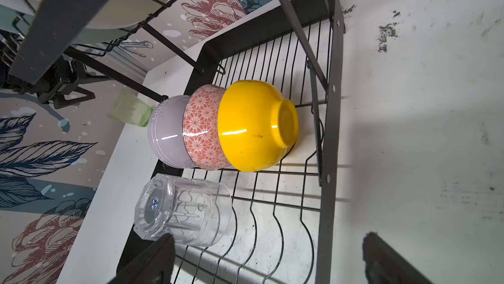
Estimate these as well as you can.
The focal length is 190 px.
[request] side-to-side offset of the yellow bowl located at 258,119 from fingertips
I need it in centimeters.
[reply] Left: 1.0cm.
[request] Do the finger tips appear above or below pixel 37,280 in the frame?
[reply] Above.
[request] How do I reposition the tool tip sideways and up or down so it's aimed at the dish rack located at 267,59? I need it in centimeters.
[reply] Right: 0.1cm / up: 4.1cm.
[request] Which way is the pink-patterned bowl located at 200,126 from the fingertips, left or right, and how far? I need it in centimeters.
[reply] Left: 8.0cm.
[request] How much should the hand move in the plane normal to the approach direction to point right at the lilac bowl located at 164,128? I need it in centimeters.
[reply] Left: 14.5cm / down: 2.6cm.
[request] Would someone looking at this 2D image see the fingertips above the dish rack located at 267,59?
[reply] No.
